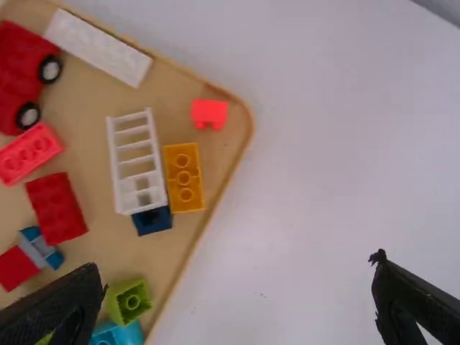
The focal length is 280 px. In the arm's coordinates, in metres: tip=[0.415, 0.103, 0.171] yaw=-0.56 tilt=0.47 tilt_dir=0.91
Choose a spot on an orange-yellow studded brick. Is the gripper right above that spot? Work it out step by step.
Orange-yellow studded brick: pixel (185, 177)
Where the gripper would land: (228, 210)
Gap right in the picture ≈ -0.041 m
Gap up in the picture ≈ 0.035 m
Picture right, in the arm's axes = (cos(yaw), sin(yaw)) = (cos(-0.56), sin(-0.56)) = (0.847, -0.531)
Picture up, in the arm's axes = (-sin(yaw), cos(yaw)) = (0.531, 0.847)
Move = gap right × picture right + gap up × picture up = -0.041 × (0.847, -0.531) + 0.035 × (0.531, 0.847) = (-0.016, 0.051) m
New position = tip + move = (0.415, 0.103) + (-0.016, 0.051) = (0.399, 0.154) m
Length of the move = √((-0.016)² + 0.051²) = 0.053 m
Lined up (within 0.02 m)? 0.053 ≥ 0.02, so no
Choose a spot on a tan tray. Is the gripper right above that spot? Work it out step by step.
Tan tray: pixel (93, 168)
Where the gripper would land: (228, 210)
Gap right in the picture ≈ -0.136 m
Gap up in the picture ≈ 0.045 m
Picture right, in the arm's axes = (cos(yaw), sin(yaw)) = (cos(-0.56), sin(-0.56)) = (0.847, -0.531)
Picture up, in the arm's axes = (-sin(yaw), cos(yaw)) = (0.531, 0.847)
Move = gap right × picture right + gap up × picture up = -0.136 × (0.847, -0.531) + 0.045 × (0.531, 0.847) = (-0.091, 0.110) m
New position = tip + move = (0.415, 0.103) + (-0.091, 0.110) = (0.324, 0.213) m
Length of the move = √((-0.091)² + 0.110²) = 0.143 m
Lined up (within 0.02 m)? 0.143 ≥ 0.02, so no
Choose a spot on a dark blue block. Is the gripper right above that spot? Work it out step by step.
Dark blue block: pixel (152, 222)
Where the gripper would land: (228, 210)
Gap right in the picture ≈ -0.071 m
Gap up in the picture ≈ -0.006 m
Picture right, in the arm's axes = (cos(yaw), sin(yaw)) = (cos(-0.56), sin(-0.56)) = (0.847, -0.531)
Picture up, in the arm's axes = (-sin(yaw), cos(yaw)) = (0.531, 0.847)
Move = gap right × picture right + gap up × picture up = -0.071 × (0.847, -0.531) + (-0.006) × (0.531, 0.847) = (-0.063, 0.033) m
New position = tip + move = (0.415, 0.103) + (-0.063, 0.033) = (0.352, 0.136) m
Length of the move = √((-0.063)² + 0.033²) = 0.071 m
Lined up (within 0.02 m)? 0.071 ≥ 0.02, so no
